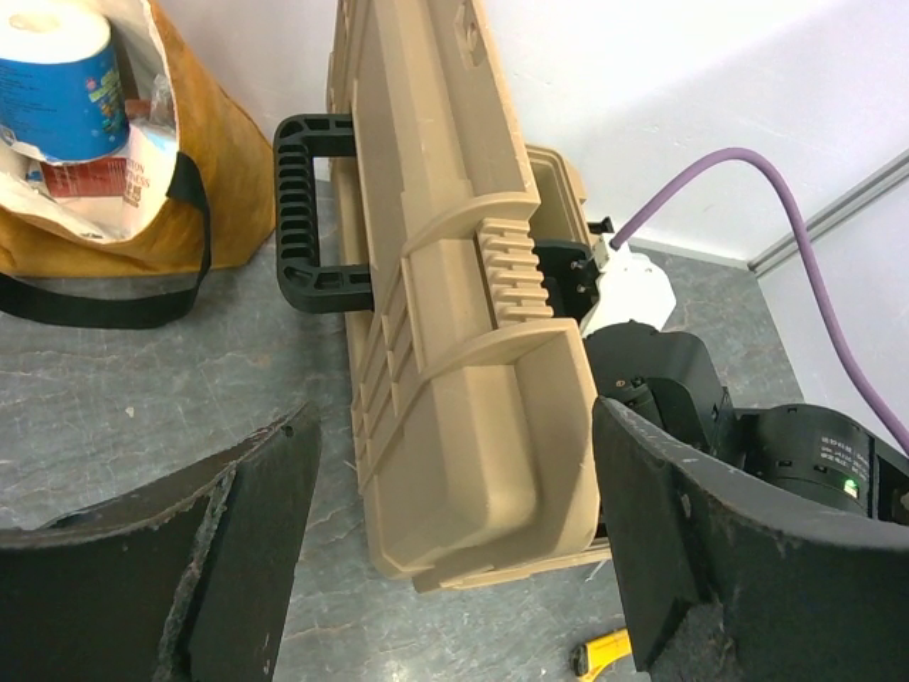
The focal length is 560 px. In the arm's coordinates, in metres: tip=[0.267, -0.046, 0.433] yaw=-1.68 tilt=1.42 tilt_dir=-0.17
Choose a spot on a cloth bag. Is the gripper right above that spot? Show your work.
Cloth bag: at (222, 152)
Going straight down, the gripper lands at: (278, 598)
Error right in the image ≈ -0.116 m
Error up in the image ≈ 0.303 m
Image right, in the arm's axes = (cos(yaw), sin(yaw)) = (cos(-1.68), sin(-1.68)) = (-0.109, -0.994)
Image up, in the arm's axes = (-sin(yaw), cos(yaw)) = (0.994, -0.109)
Move = error right · image right + error up · image up = -0.116 · (-0.109, -0.994) + 0.303 · (0.994, -0.109) = (0.314, 0.082) m
New position = tip + move = (0.267, -0.046) + (0.314, 0.082) = (0.581, 0.036) m
Distance to move = √(0.314² + 0.082²) = 0.325 m
Lined up (within 0.02 m)? 0.325 ≥ 0.02, so no
